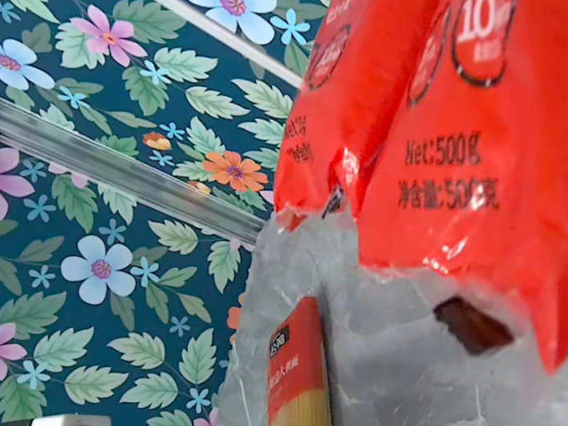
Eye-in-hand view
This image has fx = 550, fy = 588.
### I want to know how far the point at (339,352) is from the camera. Give it in cm. Just the number.
49.1

### Compute the depth of the point at (538,233) in camera coordinates. Give it in cm. Just the number.
7.1

### Quick one: depth of the point at (87,75) (cm)? Just the number.
70.8

### How far does the camera sit from the point at (337,406) (cm)? Just the number.
45.9

